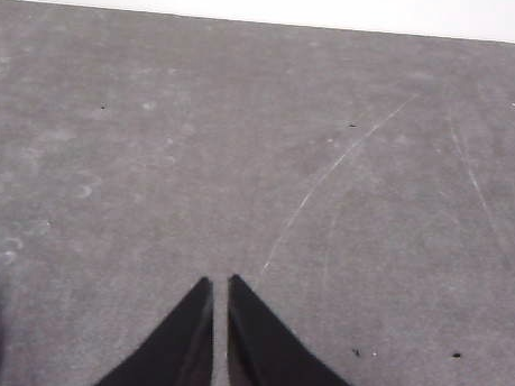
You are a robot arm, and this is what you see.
<question>tool tip to the thin pale scratch at (361, 139), distance please</question>
<answer>~34.8 cm</answer>
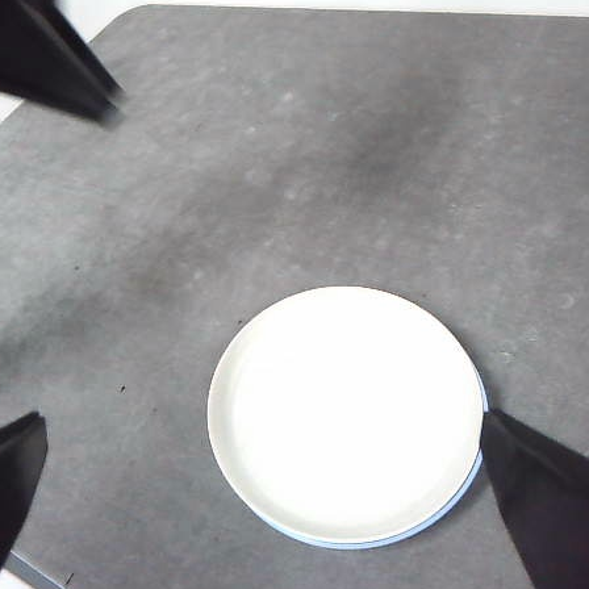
<question>tool tip to the white plate at (347, 401), distance please</question>
<answer>~35.6 cm</answer>
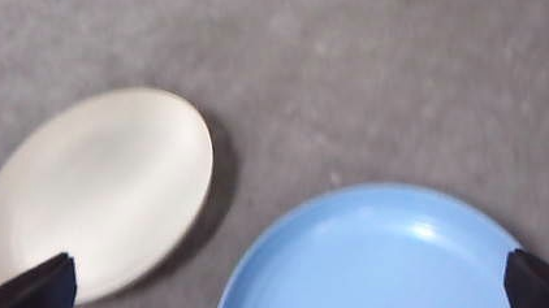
<question>tool tip to the white plate at (107, 183), distance please</question>
<answer>~40.5 cm</answer>
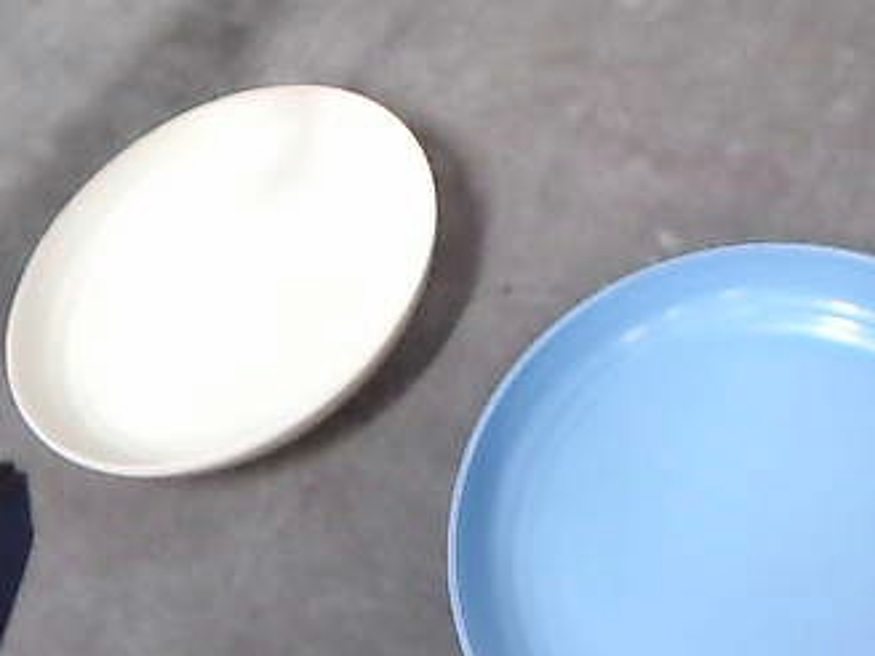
<question>tool tip to the white plate at (225, 281), distance please</question>
<answer>~43.0 cm</answer>
